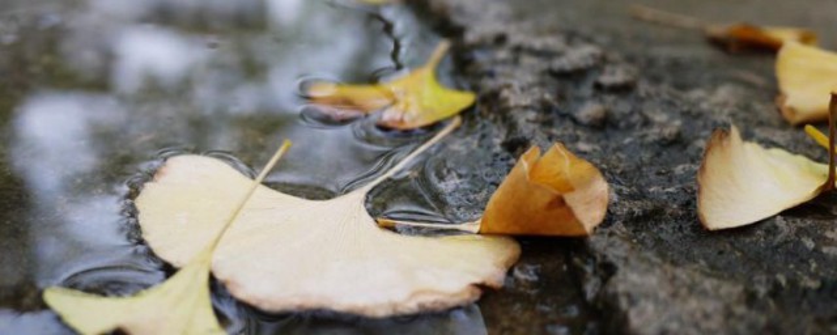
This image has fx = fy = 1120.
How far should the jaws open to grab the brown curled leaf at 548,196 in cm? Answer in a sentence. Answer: In reality, the brown curled leaf at 548,196 is 2.2 centimetres wide.
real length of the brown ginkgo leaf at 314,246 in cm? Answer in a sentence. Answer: In real life, the brown ginkgo leaf at 314,246 is about 6.7 centimetres long.
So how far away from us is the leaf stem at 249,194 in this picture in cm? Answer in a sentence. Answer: Along the camera's viewing axis, the leaf stem at 249,194 is 21.6 centimetres out.
